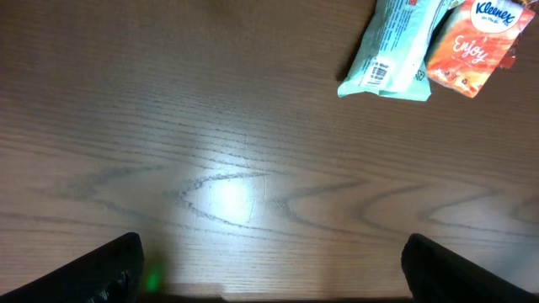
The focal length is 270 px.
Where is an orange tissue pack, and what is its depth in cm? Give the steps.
Location: (485, 24)
Edge pixels: (448, 20), (501, 59)
Size in pixels = sqrt((501 - 448)**2 + (59 - 20)**2) = 66 px
Actual size ~ 5.7 cm
Depth = focal length * actual size / size in pixels = 270 * 5.7 / 66 = 23.3 cm
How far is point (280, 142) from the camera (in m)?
0.277
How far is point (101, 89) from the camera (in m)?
0.229
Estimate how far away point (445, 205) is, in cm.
35.1
